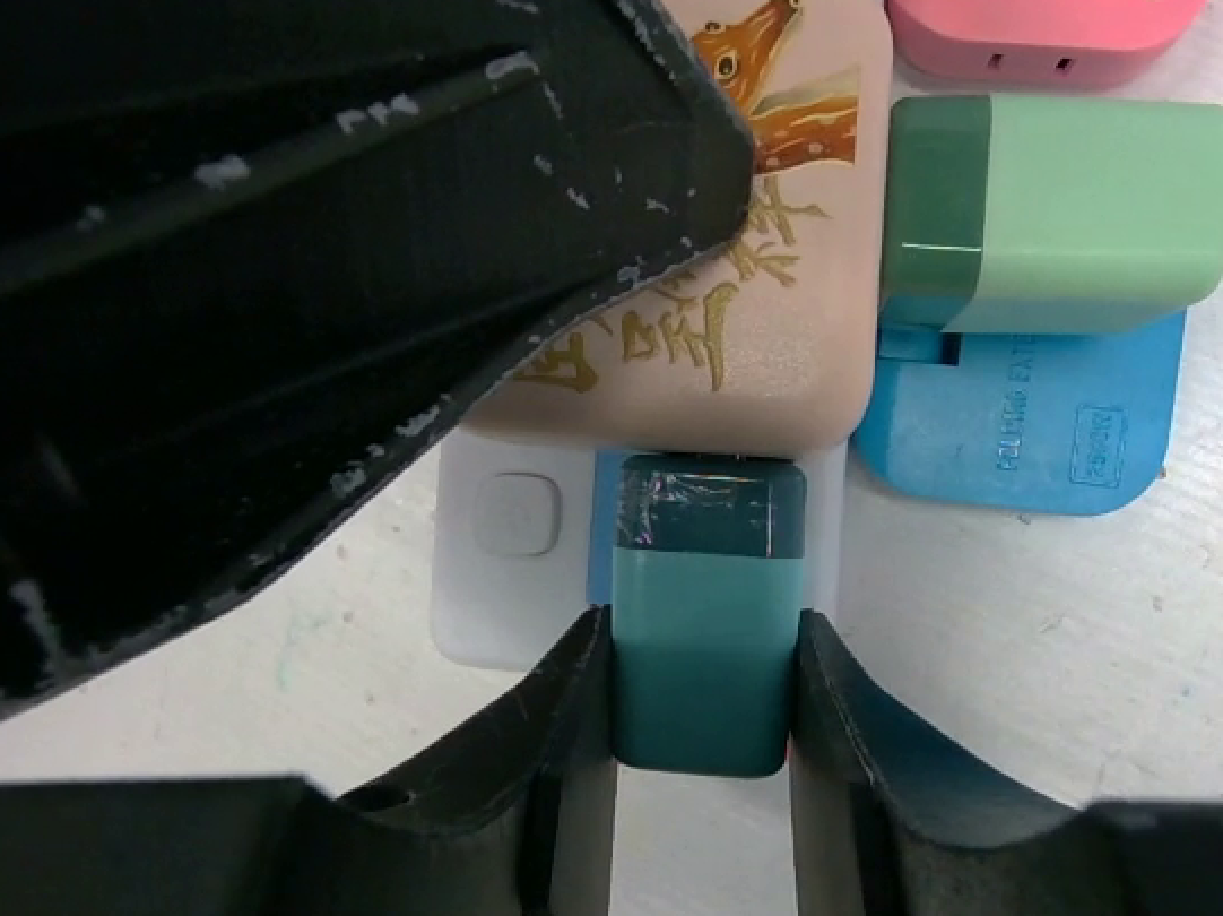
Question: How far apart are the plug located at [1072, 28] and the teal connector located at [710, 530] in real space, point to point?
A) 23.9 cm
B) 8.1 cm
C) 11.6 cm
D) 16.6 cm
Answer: C)

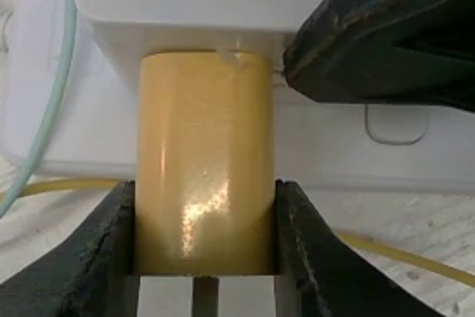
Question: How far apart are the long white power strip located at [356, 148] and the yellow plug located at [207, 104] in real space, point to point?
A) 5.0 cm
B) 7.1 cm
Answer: B)

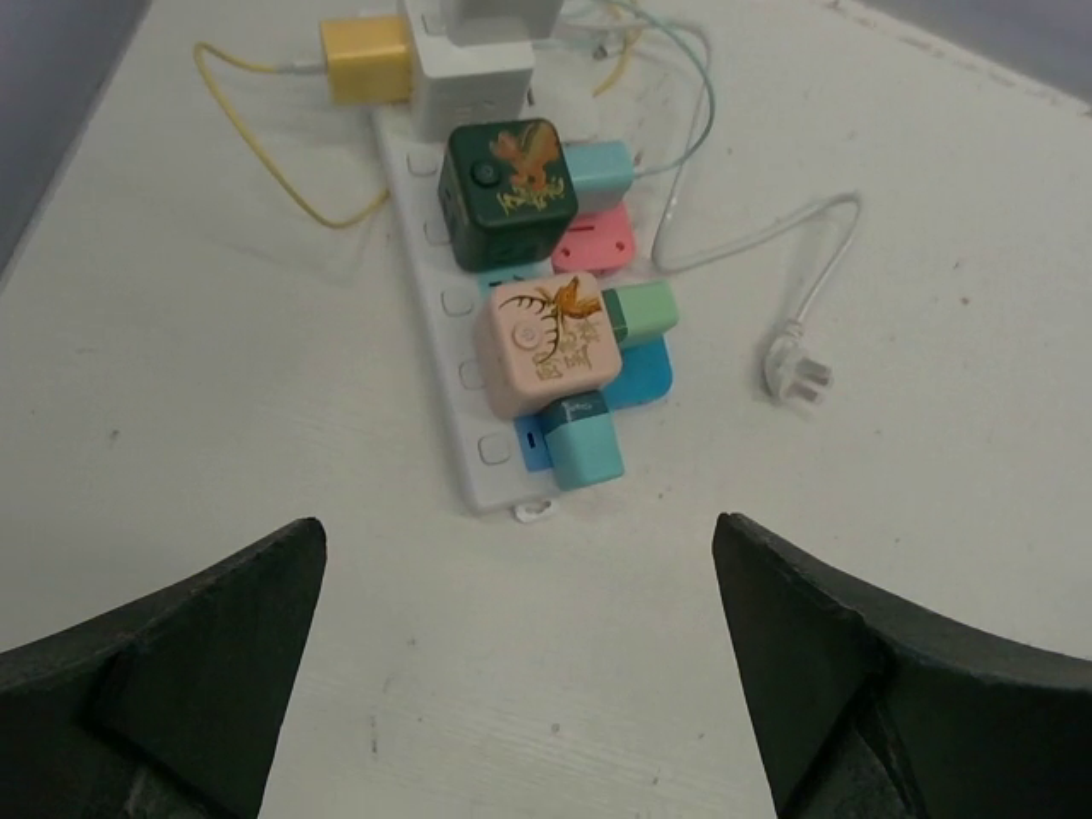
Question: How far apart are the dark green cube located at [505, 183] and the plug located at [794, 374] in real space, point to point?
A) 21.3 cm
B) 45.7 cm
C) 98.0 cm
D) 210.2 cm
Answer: A)

